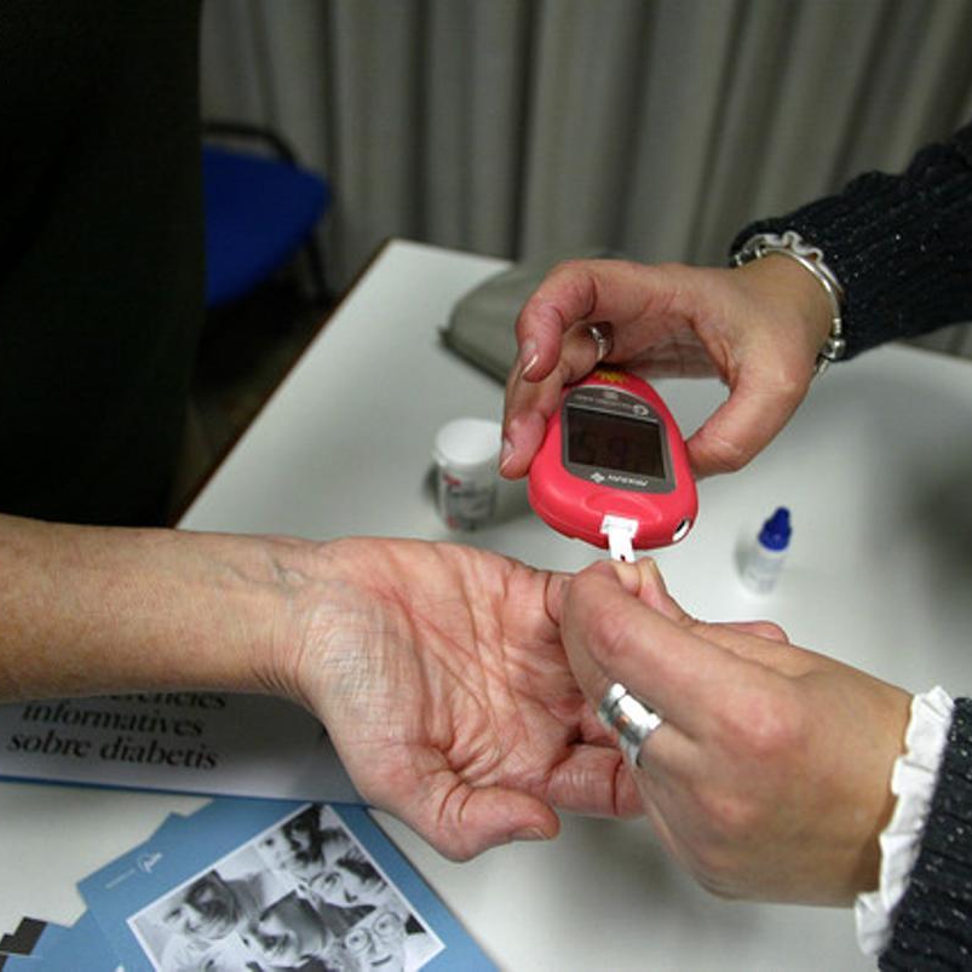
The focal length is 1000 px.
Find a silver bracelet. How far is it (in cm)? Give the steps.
Pixel: (816, 270)
Endpoints: (769, 233), (845, 355)
Span in the image = sqrt((845 - 769)^2 + (355 - 233)^2) = 144 px
Physical span ≈ 6.7 cm
Depth = focal length * physical span / span in the image = 1000 * 6.7 / 144 = 46.5 cm
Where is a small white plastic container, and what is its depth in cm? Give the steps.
Pixel: (467, 471)
Endpoints: (464, 529), (470, 419)
Span in the image = sqrt((470 - 464)^2 + (529 - 419)^2) = 110 px
Physical span ≈ 5.1 cm
Depth = focal length * physical span / span in the image = 1000 * 5.1 / 110 = 46.4 cm
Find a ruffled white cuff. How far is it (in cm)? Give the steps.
Pixel: (907, 814)
Endpoints: (869, 953), (939, 686)
Span in the image = sqrt((939 - 869)^2 + (953 - 686)^2) = 276 px
Physical span ≈ 8.0 cm
Depth = focal length * physical span / span in the image = 1000 * 8.0 / 276 = 29.0 cm
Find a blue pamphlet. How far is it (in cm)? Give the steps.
Pixel: (274, 895)
Endpoints: (79, 884), (446, 907)
Span in the image = sqrt((446 - 79)^2 + (907 - 884)^2) = 368 px
Physical span ≈ 12.9 cm
Depth = focal length * physical span / span in the image = 1000 * 12.9 / 368 = 35.1 cm
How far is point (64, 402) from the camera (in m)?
0.47
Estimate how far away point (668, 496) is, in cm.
38.8
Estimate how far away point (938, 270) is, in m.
0.48
